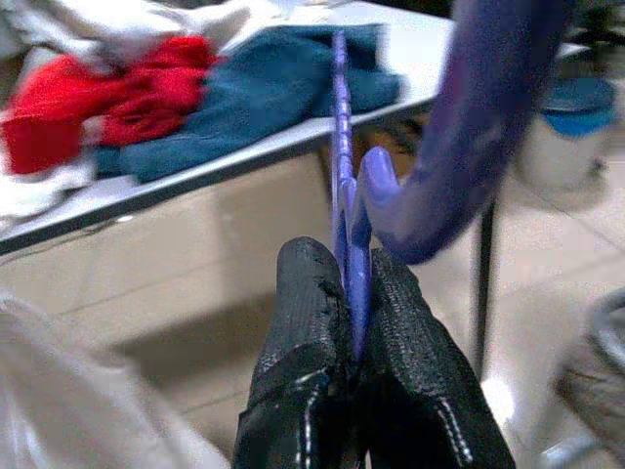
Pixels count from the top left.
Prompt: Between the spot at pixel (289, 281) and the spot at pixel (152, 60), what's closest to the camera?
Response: the spot at pixel (289, 281)

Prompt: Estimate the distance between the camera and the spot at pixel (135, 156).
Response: 16.1 in

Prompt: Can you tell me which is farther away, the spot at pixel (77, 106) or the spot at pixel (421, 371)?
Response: the spot at pixel (77, 106)

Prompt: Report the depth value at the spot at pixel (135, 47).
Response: 17.3 in

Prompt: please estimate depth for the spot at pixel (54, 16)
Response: 17.2 in

